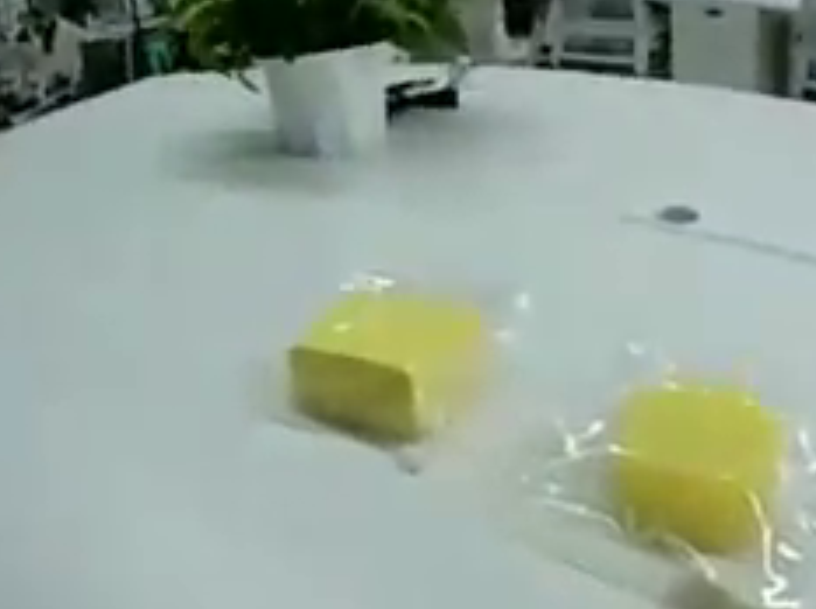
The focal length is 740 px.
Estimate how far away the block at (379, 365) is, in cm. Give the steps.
Real size ≈ 10.6 cm
Opposite edges: (292, 365), (485, 365)
Apparent size = 485 - 292 = 193 px
Depth = focal length · real size / apparent size = 740 · 10.6 / 193 = 40.6 cm
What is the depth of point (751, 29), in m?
2.658
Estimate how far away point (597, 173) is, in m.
0.723
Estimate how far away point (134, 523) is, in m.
0.355
